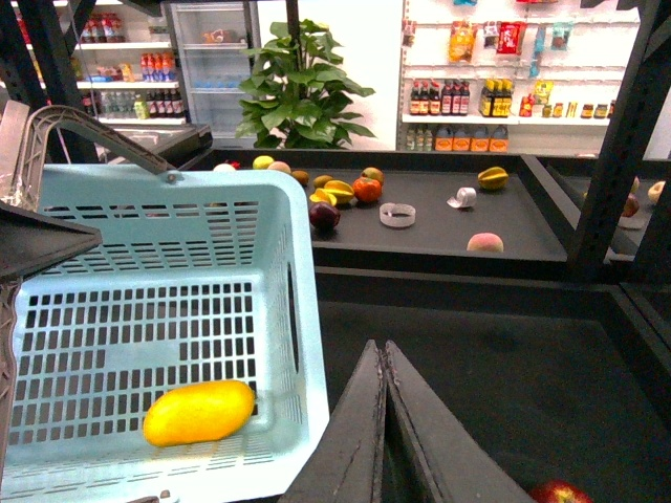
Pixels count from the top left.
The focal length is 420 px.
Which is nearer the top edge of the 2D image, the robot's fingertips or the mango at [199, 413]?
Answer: The robot's fingertips are nearer the top of the 2D image than the mango at [199, 413].
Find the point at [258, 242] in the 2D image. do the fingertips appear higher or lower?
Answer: In the 2D image, the fingertips appear lower than the point at [258, 242].
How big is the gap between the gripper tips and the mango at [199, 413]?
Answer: Around 40.8 cm, I'd say.
